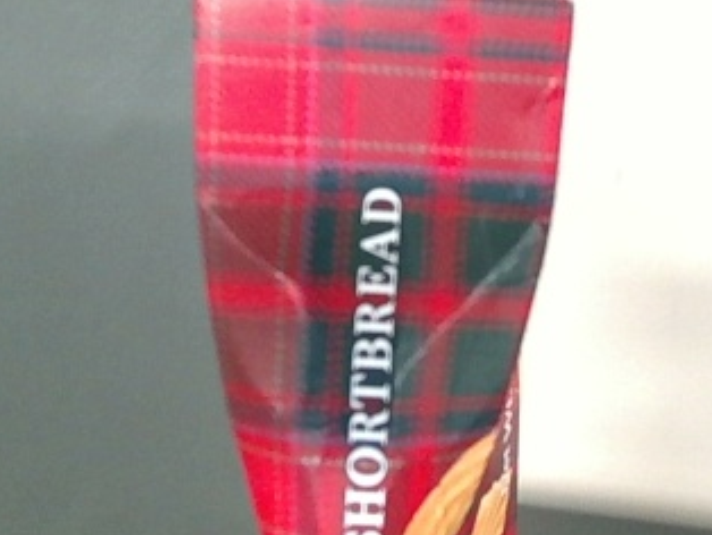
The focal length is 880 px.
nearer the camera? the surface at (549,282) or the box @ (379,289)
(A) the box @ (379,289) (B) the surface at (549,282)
(A)
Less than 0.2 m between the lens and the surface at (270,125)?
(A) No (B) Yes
(B)
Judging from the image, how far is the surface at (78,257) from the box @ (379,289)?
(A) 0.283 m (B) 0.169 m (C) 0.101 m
(A)
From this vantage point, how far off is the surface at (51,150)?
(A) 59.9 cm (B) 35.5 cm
(B)
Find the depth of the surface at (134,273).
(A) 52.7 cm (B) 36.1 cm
(B)
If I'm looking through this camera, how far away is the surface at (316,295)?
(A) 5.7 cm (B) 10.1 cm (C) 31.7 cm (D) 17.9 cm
(B)
